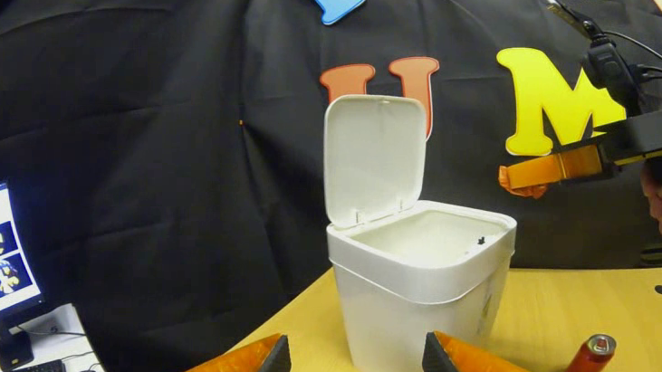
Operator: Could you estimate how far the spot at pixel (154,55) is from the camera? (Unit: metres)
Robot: 0.627
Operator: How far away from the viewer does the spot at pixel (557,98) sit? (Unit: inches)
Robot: 19.3
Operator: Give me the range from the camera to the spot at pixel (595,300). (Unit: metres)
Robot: 0.396
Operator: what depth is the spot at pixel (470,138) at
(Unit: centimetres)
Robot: 61.3
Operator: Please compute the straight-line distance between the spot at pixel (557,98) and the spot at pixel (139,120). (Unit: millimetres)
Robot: 1028
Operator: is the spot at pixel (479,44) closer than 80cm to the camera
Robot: yes
